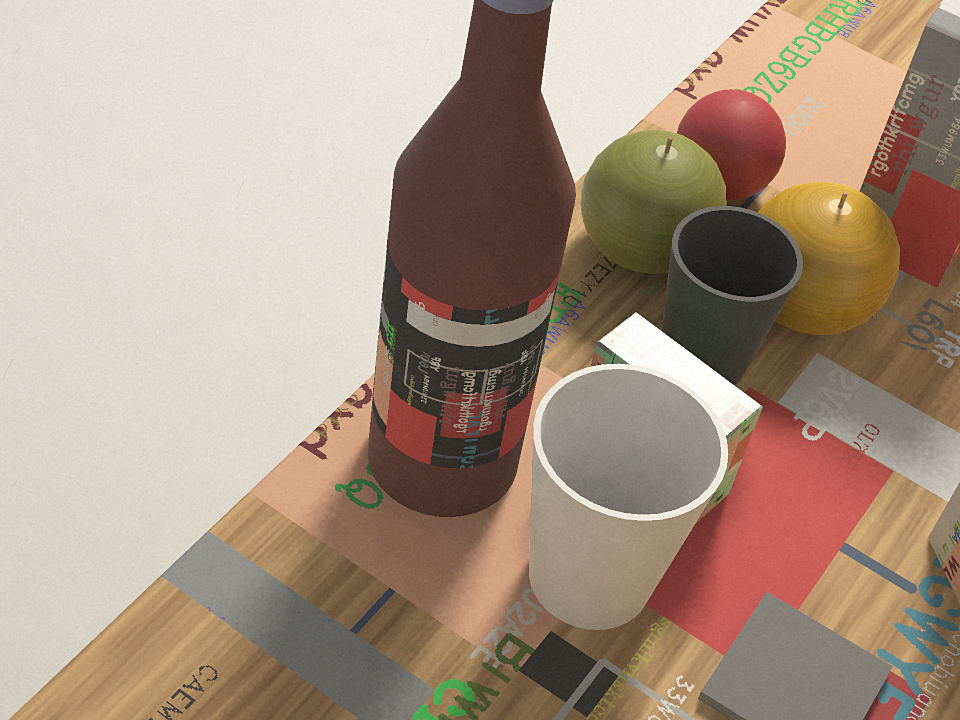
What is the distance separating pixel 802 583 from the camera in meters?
0.772

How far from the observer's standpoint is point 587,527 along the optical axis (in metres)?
0.667

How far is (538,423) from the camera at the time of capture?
680 mm

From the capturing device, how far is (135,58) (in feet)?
6.266

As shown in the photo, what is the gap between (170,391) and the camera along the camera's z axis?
158.7cm

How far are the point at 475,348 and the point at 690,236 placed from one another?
0.610 ft

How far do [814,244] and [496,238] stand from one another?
0.840 feet

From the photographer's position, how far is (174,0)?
78.33 inches

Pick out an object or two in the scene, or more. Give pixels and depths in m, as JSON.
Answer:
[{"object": "ball", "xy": [738, 138], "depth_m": 0.896}, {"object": "tile", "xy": [793, 670], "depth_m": 0.731}]

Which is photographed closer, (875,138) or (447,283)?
(447,283)

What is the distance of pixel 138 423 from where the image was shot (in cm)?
155.7

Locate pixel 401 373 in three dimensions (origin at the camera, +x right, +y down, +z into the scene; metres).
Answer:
(-0.035, 0.006, 0.709)

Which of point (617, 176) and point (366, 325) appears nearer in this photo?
point (617, 176)

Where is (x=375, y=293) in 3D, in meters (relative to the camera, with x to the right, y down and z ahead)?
(-0.112, -0.071, 1.704)

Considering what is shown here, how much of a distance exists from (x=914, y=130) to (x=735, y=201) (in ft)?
0.408

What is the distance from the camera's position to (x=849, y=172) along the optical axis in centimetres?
97.4

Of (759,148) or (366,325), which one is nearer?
(759,148)

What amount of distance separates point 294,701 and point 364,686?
32 millimetres
